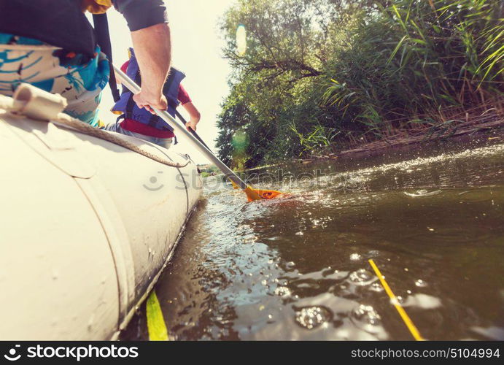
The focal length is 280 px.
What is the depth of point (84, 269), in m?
0.477
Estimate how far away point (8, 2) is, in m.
0.636
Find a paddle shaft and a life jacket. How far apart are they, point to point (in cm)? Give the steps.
Paddle shaft: pixel (184, 131), depth ≈ 133.4 cm
Life jacket: pixel (142, 112), depth ≈ 145.6 cm
Offset in the image plane ≈ 27.2 cm
Depth offset = 145.6 - 133.4 = 12.2 cm
Straight-line distance = sqrt(offset in the image plane^2 + depth offset^2) = sqrt(27.2^2 + 12.2^2) = 29.8 cm
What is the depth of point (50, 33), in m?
0.692
